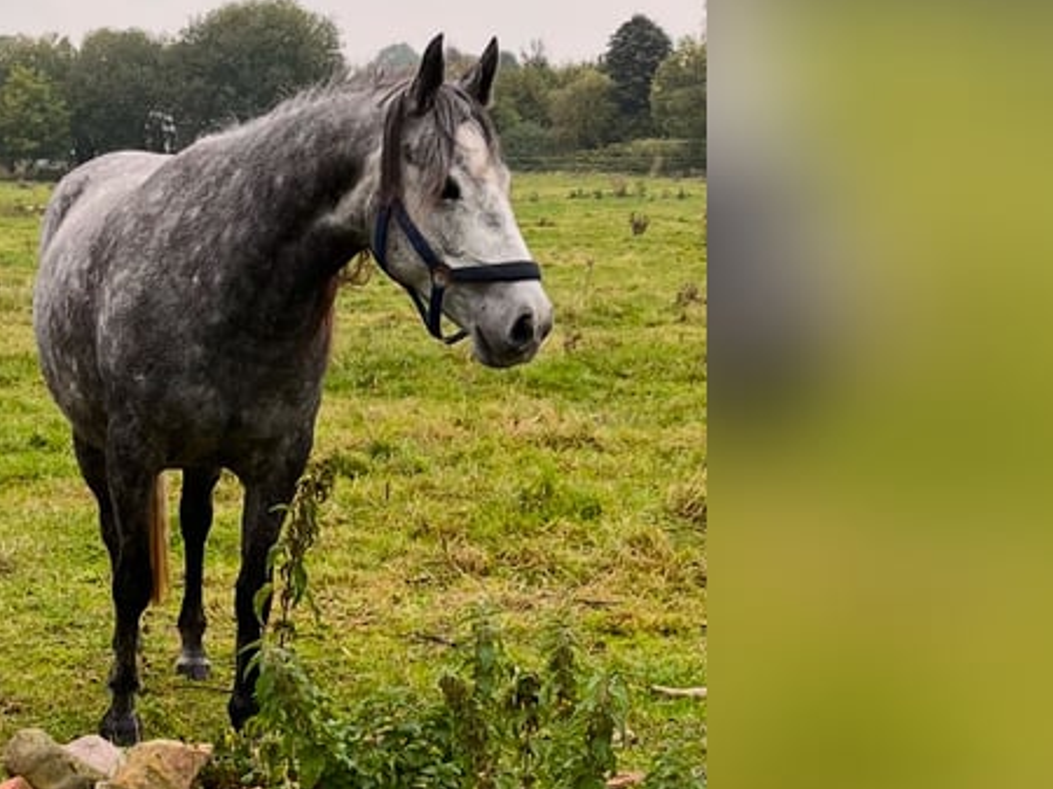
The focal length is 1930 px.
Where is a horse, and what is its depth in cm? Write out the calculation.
Position in the image: (258, 317)
Edges: (104, 731), (490, 43)
Apparent size = sqrt((490 - 104)**2 + (731 - 43)**2) = 789 px
Real size ~ 203.2 cm
Distance from the camera = focal length * real size / apparent size = 1930 * 203.2 / 789 = 497.1 cm
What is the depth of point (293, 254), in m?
4.87
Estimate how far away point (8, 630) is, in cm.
574.8
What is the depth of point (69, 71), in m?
5.71
